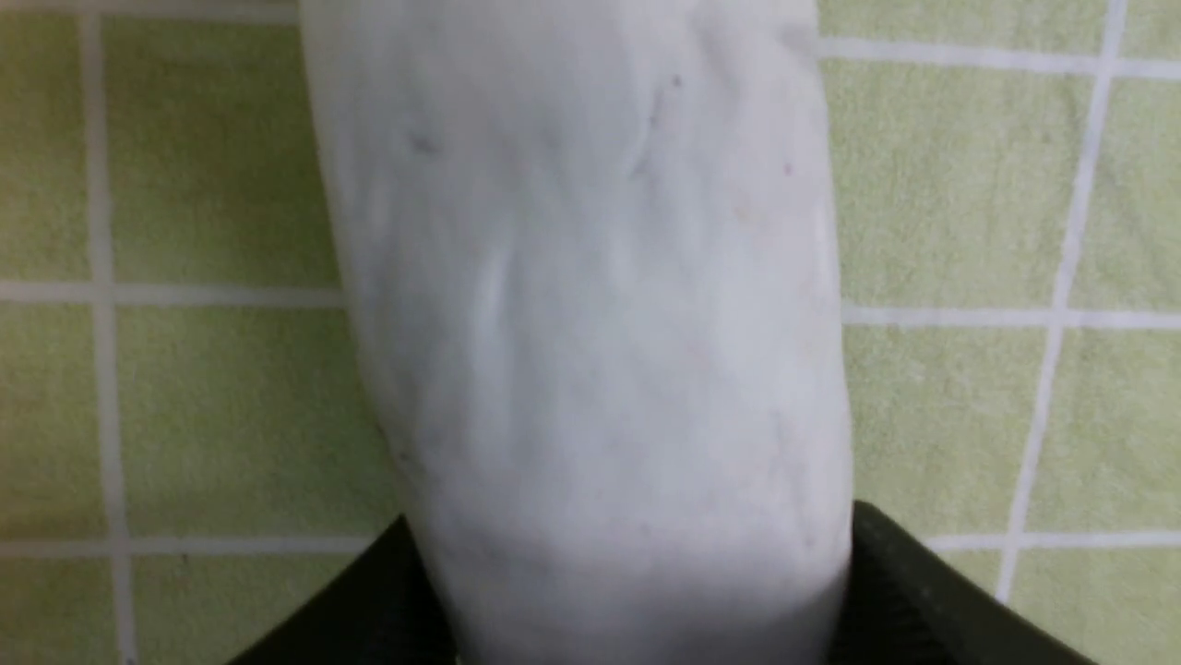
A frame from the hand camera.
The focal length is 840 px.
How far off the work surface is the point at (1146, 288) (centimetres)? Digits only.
0.0
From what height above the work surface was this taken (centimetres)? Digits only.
15.3
